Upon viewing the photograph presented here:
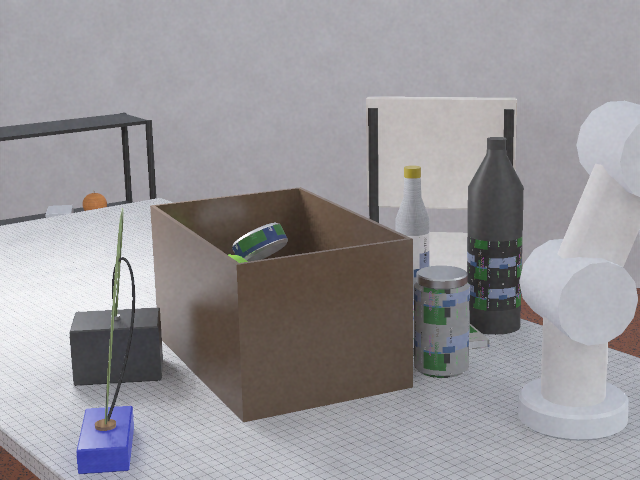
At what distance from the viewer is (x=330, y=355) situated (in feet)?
5.177

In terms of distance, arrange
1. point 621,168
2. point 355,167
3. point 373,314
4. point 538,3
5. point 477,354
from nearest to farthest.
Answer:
1. point 621,168
2. point 373,314
3. point 477,354
4. point 538,3
5. point 355,167

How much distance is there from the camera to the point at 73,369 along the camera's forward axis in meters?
1.674

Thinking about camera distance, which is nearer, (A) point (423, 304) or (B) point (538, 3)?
(A) point (423, 304)

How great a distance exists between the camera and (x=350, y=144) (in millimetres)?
4356

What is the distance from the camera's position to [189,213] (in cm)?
184.5

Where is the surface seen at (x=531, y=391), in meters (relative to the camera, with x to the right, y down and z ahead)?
(0.281, 0.202, 1.536)

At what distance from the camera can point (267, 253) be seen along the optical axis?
5.987 feet

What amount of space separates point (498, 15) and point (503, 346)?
2.541m

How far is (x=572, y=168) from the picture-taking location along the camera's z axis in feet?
13.819

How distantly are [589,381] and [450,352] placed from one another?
0.246 m

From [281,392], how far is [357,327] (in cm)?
13.7

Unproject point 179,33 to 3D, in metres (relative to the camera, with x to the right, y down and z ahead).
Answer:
(-0.533, -0.783, 4.378)

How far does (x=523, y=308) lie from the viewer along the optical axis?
160.64 inches

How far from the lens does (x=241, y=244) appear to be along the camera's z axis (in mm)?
1785

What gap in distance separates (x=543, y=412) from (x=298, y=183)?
3.017 meters

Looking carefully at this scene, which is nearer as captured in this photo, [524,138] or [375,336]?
[375,336]

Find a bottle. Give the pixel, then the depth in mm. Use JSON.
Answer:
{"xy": [495, 242], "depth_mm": 1813}

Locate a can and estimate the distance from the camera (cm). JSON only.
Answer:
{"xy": [260, 242], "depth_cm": 177.6}
